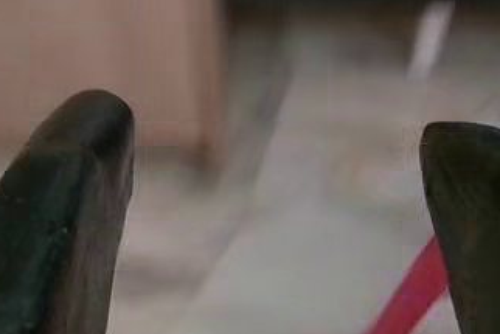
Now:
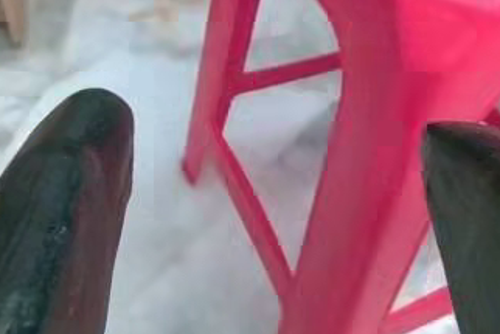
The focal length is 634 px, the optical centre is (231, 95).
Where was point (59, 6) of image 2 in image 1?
[255, 135]
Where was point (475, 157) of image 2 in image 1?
on the gripper
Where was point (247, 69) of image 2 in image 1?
hidden
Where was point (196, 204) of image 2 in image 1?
out of view
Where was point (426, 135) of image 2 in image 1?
on the gripper
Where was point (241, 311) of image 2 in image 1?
out of view
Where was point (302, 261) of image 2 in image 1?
out of view
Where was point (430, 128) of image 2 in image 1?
on the gripper
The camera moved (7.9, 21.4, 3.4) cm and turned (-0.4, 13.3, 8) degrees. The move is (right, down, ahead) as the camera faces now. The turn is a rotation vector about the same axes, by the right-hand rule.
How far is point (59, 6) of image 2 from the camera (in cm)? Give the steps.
Match in image 1: (255, 135)
Lens distortion: small
Without the rotation = (255, 135) rotated by (0.4, -13.3, -8) degrees = (112, 138)
Parallax in y = 138 − 6 = 132 px
Pixels from centre = 138 − 95 = 43 px
Depth = (focal length × move down − pixels from centre × move ahead) / parallax = (634 × 21.4 − 43 × 3.4) / 132 = (13567.6 − 146.2) / 132 = 13421.4 / 132 = 101.7 cm
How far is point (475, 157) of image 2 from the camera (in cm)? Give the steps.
Match in image 1: it moves with the camera, so can't triangulate
Depth by eye ≈ 8.4 cm
